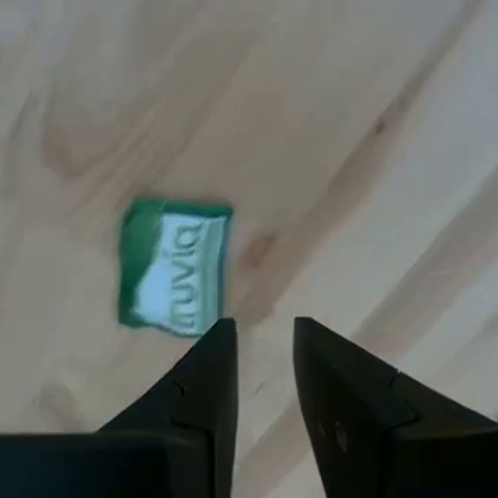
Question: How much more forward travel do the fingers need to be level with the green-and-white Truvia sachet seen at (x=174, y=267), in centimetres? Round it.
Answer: roughly 5 cm

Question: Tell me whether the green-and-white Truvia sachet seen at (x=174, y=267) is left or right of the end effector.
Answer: left

